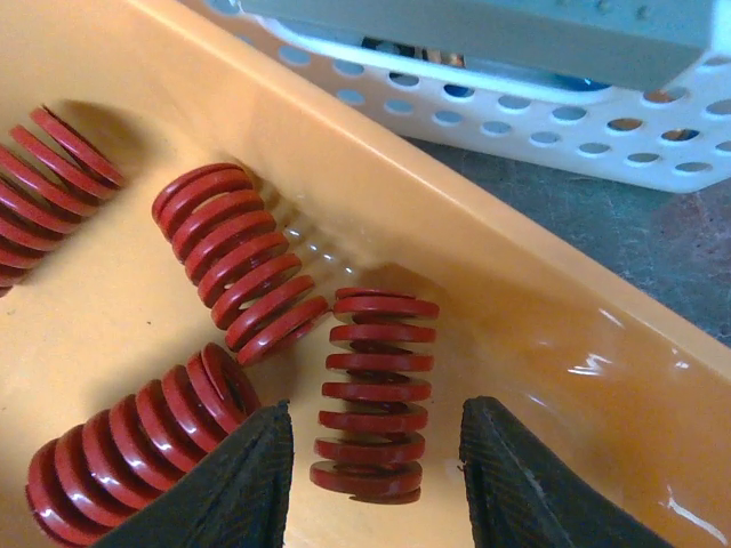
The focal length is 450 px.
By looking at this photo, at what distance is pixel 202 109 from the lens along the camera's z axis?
110 mm

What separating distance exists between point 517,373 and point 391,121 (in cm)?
8.7

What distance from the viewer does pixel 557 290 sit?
0.090 metres

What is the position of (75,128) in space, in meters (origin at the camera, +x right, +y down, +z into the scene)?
(-0.088, -0.044, 0.135)

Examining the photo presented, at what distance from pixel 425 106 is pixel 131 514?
0.418ft

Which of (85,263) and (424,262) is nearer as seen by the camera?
(424,262)

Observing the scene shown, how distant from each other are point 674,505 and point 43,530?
6.22 inches

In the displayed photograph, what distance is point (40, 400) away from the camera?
133 mm

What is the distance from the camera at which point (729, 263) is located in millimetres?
147

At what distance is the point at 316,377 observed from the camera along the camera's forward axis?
0.445ft

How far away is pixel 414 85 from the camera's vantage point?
0.113 metres

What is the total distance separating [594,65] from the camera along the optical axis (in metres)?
0.074

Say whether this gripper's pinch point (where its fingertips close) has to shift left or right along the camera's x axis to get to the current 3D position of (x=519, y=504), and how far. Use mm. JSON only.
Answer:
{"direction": "right", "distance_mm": 20}

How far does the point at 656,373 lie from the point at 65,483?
0.448ft

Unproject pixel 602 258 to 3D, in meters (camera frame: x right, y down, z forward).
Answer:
(0.079, -0.004, 0.146)

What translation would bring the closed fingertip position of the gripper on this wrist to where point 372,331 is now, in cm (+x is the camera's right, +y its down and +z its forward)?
(0.2, -1.8, 1.7)

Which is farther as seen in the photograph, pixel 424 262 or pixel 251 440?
pixel 424 262

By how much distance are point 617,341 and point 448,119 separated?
74 millimetres

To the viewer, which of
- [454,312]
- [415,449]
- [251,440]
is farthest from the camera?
[454,312]

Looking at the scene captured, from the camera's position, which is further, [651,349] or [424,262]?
[424,262]

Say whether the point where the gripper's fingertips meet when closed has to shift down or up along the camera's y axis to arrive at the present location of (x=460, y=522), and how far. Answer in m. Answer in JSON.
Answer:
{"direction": "down", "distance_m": 0.041}

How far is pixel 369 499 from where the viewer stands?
10.5 cm

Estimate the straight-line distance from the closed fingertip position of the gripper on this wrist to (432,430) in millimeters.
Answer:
46

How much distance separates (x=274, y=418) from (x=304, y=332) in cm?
4.3

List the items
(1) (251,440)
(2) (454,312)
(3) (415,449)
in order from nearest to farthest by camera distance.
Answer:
(1) (251,440), (3) (415,449), (2) (454,312)

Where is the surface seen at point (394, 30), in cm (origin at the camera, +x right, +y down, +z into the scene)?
(0.6, -4.1, 7.5)

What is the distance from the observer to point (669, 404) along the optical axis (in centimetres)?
10.1
